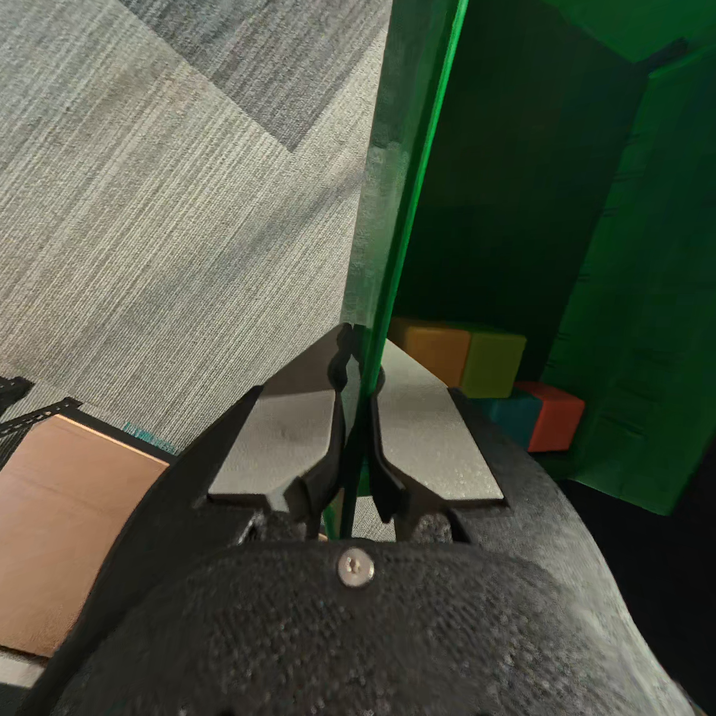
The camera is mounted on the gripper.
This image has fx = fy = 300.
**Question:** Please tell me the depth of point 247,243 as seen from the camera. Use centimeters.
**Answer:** Estimated at 88.7 centimeters.

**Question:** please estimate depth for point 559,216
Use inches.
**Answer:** Looks like 7.9 inches.

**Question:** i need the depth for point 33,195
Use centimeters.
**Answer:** About 75.2 centimeters.

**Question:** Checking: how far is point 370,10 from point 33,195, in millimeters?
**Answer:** approx 1058 millimeters

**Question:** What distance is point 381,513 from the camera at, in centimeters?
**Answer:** 8.2 centimeters from the camera.

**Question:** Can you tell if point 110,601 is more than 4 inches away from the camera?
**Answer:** no

